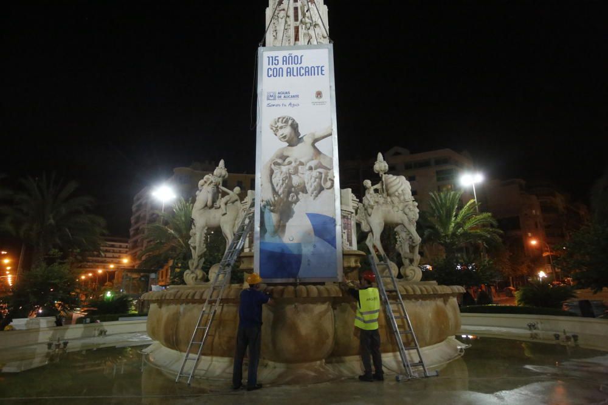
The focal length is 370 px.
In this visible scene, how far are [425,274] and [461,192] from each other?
713 cm

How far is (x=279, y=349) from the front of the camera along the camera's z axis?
588 centimetres

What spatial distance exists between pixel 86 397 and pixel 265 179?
183 inches

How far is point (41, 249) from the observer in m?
26.0

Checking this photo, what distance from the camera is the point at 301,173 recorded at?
25.1 feet

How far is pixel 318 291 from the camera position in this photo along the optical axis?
6098 mm

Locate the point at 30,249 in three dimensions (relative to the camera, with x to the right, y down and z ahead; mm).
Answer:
(-24797, 4293, 33281)

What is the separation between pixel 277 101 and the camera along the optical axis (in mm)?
8109

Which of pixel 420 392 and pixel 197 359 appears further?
pixel 197 359

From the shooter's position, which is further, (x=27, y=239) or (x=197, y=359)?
(x=27, y=239)

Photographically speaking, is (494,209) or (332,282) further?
(494,209)

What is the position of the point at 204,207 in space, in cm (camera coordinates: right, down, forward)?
(-276, 14, 1022)

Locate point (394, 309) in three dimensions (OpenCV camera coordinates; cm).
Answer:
(172, 203, 696)

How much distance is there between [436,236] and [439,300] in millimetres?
22744

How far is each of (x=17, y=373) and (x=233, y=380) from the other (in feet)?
15.8

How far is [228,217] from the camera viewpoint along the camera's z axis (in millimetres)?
9914

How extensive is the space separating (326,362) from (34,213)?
27841 mm

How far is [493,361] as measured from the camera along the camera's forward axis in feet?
23.5

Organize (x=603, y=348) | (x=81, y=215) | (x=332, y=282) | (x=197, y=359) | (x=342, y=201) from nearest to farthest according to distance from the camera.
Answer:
1. (x=197, y=359)
2. (x=332, y=282)
3. (x=603, y=348)
4. (x=342, y=201)
5. (x=81, y=215)

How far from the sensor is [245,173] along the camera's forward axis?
7006 cm

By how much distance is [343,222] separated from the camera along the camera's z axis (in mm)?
12859

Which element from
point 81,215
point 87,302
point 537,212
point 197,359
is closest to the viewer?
point 197,359

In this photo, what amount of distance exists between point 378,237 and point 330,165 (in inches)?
109
